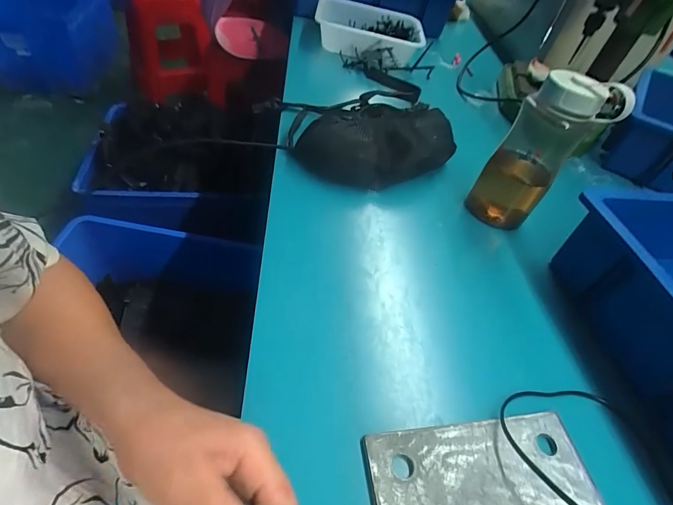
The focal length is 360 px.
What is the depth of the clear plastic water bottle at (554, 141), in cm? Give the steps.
Edge pixels: (618, 82), (481, 222)
Actual size: about 26.3 cm
Size in pixels = sqrt((618 - 481)^2 + (222 - 82)^2) = 196 px
Depth = focal length * actual size / size in pixels = 360 * 26.3 / 196 = 48.3 cm
